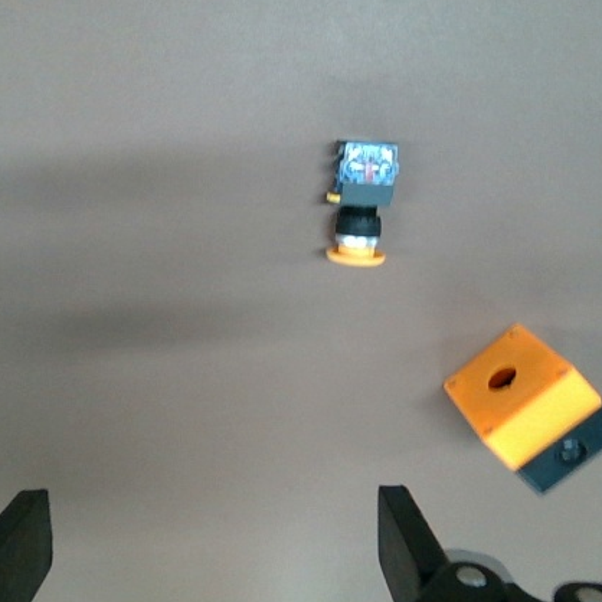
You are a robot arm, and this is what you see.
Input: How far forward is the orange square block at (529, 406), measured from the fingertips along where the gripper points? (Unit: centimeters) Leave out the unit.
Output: 17.2
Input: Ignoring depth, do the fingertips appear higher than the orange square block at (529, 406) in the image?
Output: no
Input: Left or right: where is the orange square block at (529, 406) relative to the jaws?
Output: right
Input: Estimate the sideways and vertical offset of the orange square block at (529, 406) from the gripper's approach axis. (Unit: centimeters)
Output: right by 18.3 / down by 2.9
